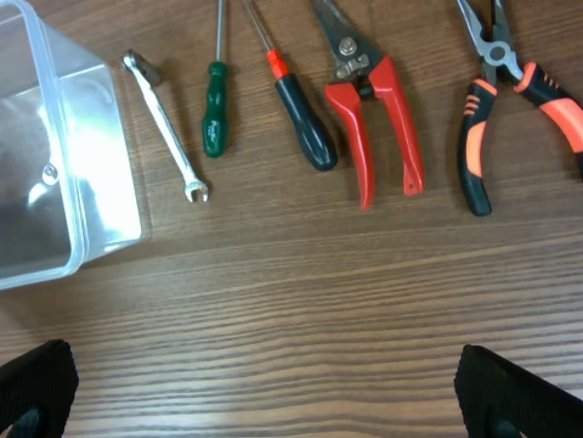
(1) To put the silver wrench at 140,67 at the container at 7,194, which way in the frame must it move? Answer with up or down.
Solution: Down
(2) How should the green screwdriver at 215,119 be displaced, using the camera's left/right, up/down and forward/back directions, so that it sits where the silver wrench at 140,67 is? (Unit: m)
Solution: Left by 0.061m, up by 0.044m, forward by 0.008m
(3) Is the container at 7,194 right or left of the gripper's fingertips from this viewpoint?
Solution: Left
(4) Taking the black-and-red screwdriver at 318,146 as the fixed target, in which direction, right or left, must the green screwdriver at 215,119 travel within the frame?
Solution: Right
